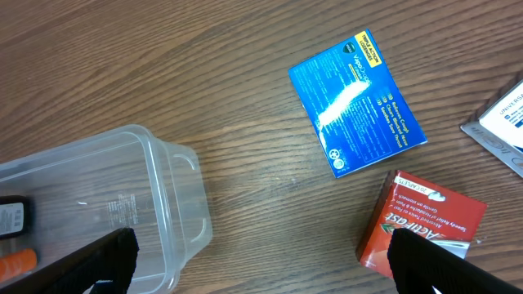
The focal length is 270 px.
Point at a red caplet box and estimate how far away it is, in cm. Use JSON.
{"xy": [418, 207], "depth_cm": 21.5}
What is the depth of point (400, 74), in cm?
25.6
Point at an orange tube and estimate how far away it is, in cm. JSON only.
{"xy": [19, 262], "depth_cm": 33.6}
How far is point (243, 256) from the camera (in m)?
0.280
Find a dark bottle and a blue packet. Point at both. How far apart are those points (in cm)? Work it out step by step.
Dark bottle: pixel (15, 211), depth ~ 33.6 cm
Blue packet: pixel (368, 129), depth ~ 23.1 cm
Difference in the image plane ~ 41.9 cm
Depth difference = 33.6 - 23.1 = 10.5 cm
Straight-line distance = sqrt(difference in the image plane**2 + depth difference**2) = sqrt(41.9**2 + 10.5**2) = 43.2 cm
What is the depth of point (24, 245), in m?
0.351
